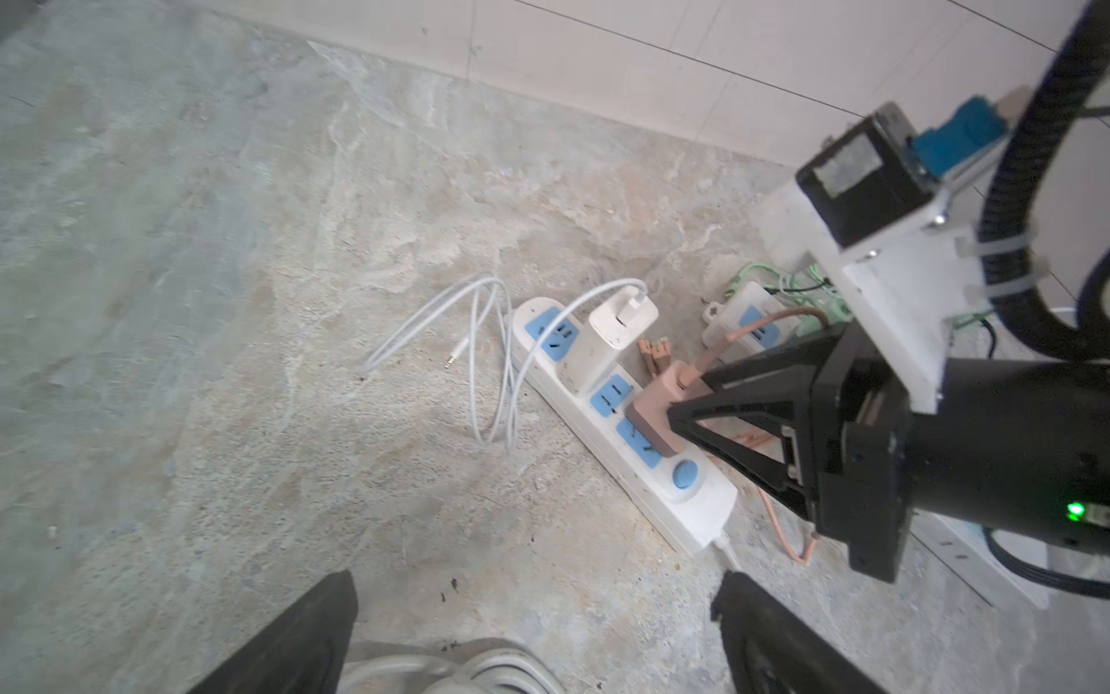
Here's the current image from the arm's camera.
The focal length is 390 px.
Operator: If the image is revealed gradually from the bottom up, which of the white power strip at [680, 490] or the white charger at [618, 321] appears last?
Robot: the white charger
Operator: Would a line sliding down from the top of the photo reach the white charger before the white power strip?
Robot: yes
